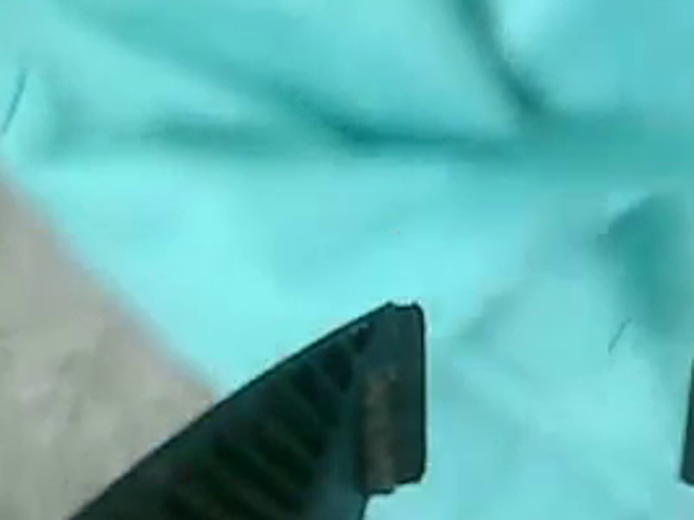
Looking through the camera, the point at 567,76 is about 6.4 inches away.
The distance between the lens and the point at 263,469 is 4.2 inches.
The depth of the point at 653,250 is 6.7 inches.
